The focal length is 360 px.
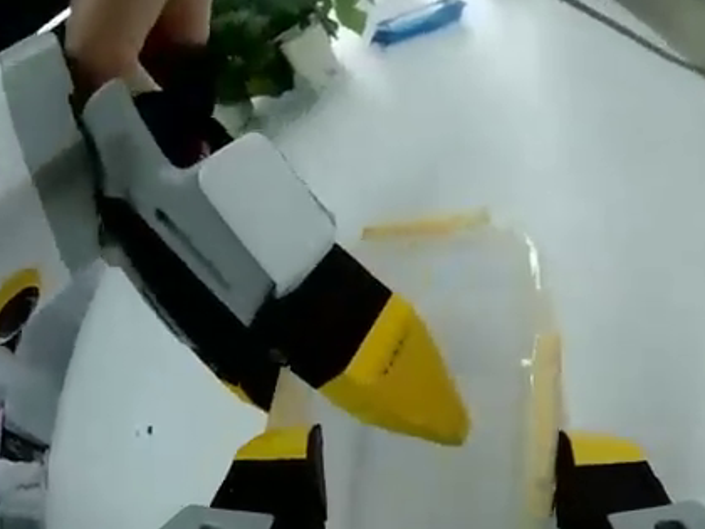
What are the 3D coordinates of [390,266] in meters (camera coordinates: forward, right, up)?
(0.258, 0.027, -0.001)

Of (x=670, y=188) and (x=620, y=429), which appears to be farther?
(x=670, y=188)

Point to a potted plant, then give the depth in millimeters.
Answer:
(282,14), 442 millimeters

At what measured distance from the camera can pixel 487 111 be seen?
1.004 feet

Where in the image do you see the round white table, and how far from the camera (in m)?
(677, 249), 0.144 m

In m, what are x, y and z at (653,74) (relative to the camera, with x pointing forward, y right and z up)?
(0.220, 0.283, 0.196)

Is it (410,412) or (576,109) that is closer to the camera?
(410,412)

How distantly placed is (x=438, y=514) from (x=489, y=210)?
0.20m

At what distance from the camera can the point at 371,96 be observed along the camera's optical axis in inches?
17.78

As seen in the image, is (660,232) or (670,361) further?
(660,232)

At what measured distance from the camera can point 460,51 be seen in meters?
0.42

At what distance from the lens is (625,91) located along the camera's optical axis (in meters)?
0.23

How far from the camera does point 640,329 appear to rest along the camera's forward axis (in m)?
0.14

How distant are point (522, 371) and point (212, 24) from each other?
0.59m

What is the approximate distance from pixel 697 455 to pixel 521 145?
0.26 meters

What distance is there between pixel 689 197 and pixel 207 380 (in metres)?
0.41

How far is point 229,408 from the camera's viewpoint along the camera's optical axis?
0.877 ft

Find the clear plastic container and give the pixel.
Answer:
[452,333]

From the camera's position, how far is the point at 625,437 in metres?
0.12

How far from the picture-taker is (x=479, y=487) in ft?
0.48
